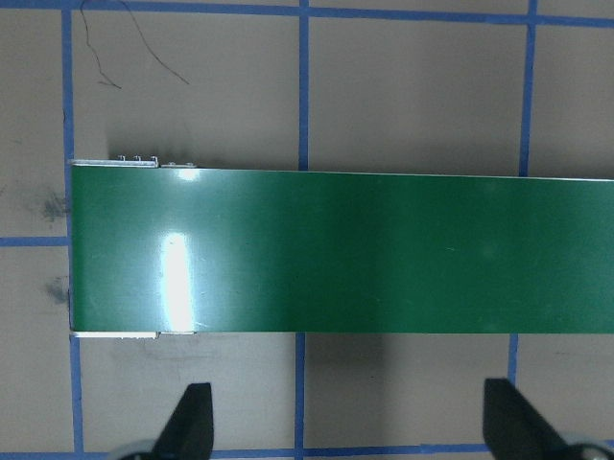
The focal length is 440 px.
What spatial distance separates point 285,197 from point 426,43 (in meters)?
0.231

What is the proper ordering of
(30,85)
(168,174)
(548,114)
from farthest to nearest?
(548,114) → (30,85) → (168,174)

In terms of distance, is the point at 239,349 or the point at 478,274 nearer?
the point at 478,274

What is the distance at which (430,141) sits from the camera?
48.0cm

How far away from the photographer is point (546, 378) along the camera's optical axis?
508 mm

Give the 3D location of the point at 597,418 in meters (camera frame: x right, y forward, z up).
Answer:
(0.334, 0.516, -0.224)

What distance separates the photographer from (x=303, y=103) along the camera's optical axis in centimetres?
46.9

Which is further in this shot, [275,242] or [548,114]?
[548,114]

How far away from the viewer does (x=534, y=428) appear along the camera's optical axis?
11.3cm

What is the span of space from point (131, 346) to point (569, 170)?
20.34 inches

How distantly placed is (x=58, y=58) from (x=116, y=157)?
0.376 feet

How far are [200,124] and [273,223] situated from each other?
14.3cm

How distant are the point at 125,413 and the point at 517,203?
0.463 metres

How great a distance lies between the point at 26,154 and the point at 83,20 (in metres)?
0.150

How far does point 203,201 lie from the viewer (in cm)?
40.6

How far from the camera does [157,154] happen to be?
0.464 m

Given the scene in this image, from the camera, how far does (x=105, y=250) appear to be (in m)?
0.403

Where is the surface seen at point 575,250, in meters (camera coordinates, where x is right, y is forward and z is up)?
(0.256, 0.431, -0.023)

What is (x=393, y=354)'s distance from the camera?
0.495 meters

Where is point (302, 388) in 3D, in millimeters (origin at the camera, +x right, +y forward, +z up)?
(-11, 492, -179)

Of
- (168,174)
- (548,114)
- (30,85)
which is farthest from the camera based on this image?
(548,114)

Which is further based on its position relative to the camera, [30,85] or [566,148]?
[566,148]

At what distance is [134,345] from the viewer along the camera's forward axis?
1.566 ft
